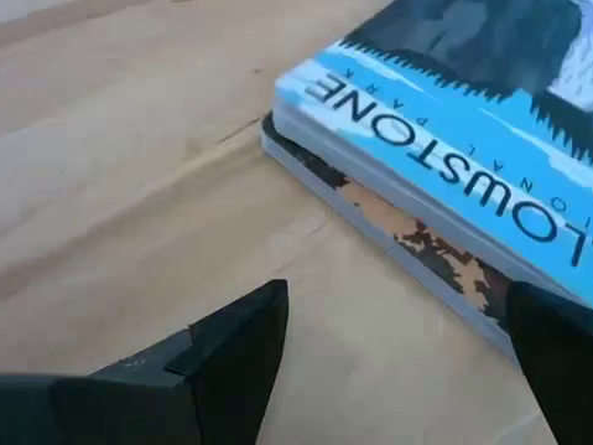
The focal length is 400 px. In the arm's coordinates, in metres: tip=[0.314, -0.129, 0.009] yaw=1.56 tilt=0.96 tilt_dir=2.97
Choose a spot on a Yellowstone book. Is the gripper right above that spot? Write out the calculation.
Yellowstone book: at (540, 108)
Where the gripper would land: (368, 318)
Gap right in the picture ≈ 0.061 m
Gap up in the picture ≈ 0.076 m
Picture right, in the arm's axes = (cos(yaw), sin(yaw)) = (cos(1.56), sin(1.56)) = (0.011, 1.000)
Picture up, in the arm's axes = (-sin(yaw), cos(yaw)) = (-1.000, 0.011)
Move = gap right × picture right + gap up × picture up = 0.061 × (0.011, 1.000) + 0.076 × (-1.000, 0.011) = (-0.075, 0.062) m
Target = tip + move = (0.314, -0.129) + (-0.075, 0.062) = (0.239, -0.067) m
Length of the move = √((-0.075)² + 0.062²) = 0.097 m
Lined up (within 0.02 m)? 0.097 ≥ 0.02, so no
